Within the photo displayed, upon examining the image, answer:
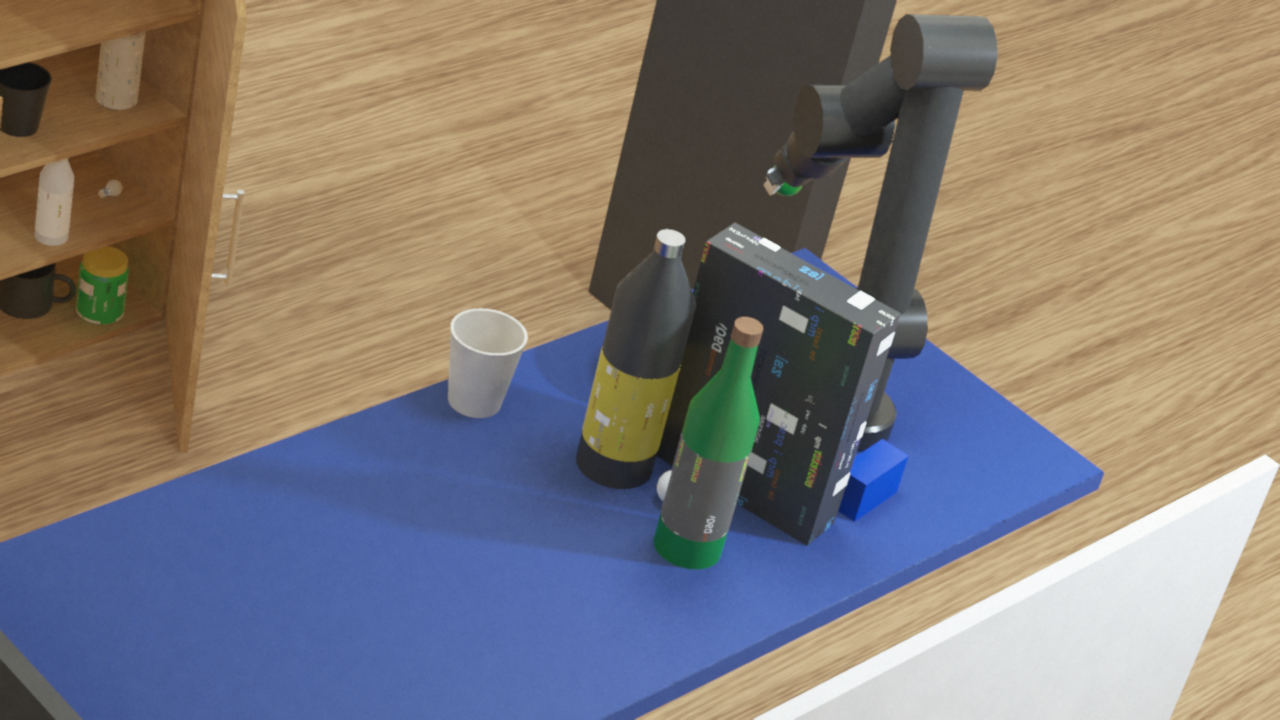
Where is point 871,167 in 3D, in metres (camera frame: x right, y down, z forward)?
(0.461, -0.383, 5.477)

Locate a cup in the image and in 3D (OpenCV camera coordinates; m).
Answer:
(483,360), at (-0.174, 0.001, 3.052)

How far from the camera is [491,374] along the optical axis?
3.068 meters

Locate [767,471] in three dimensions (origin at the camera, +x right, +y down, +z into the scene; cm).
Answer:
(14.1, 12.3, 303.7)

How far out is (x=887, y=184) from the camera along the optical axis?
3061mm

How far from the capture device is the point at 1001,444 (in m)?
3.281

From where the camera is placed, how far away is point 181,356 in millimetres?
4343

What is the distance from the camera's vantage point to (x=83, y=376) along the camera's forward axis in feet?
14.545

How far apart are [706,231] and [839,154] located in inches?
60.61

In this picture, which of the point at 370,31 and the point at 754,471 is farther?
the point at 370,31

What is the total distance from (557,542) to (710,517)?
6.68 inches

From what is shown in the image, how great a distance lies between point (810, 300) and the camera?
290.9 centimetres

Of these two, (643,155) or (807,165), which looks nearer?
(807,165)

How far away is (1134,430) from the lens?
16.138 ft

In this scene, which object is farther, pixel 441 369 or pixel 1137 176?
pixel 1137 176

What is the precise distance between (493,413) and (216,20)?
1.221m

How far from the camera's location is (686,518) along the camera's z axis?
293.7 centimetres

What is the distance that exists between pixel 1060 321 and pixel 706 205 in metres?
0.885
